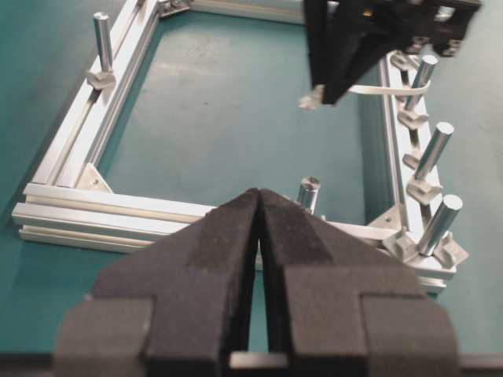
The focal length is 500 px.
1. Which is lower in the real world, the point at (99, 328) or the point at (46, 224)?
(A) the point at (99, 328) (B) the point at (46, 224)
B
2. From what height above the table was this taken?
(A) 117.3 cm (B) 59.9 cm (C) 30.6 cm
C
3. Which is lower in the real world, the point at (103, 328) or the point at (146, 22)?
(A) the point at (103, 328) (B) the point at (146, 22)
B
